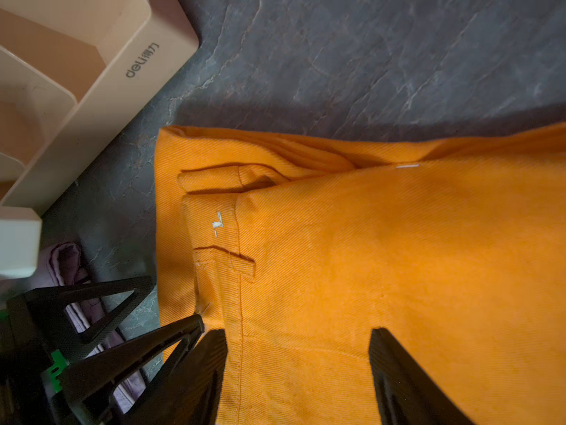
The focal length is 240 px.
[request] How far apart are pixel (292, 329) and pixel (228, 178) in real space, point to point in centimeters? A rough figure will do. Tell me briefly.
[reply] Straight-line distance, pixel (292, 329) to pixel (228, 178): 11 cm.
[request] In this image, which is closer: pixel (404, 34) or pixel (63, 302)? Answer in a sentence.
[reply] Between pixel (404, 34) and pixel (63, 302), the one more in the foreground is pixel (404, 34).
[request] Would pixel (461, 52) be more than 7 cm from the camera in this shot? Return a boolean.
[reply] true
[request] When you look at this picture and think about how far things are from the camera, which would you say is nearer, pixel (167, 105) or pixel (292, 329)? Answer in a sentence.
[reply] Of pixel (292, 329) and pixel (167, 105), the one nearer the lens is pixel (292, 329).
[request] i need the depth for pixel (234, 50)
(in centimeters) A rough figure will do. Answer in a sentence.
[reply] The distance between the lens and pixel (234, 50) is 18 cm.
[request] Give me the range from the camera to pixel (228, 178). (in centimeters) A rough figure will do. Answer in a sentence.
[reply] In this image, the depth of pixel (228, 178) is roughly 17 cm.
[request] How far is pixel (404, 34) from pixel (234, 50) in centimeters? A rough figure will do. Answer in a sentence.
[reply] From pixel (404, 34) to pixel (234, 50) it is 12 cm.
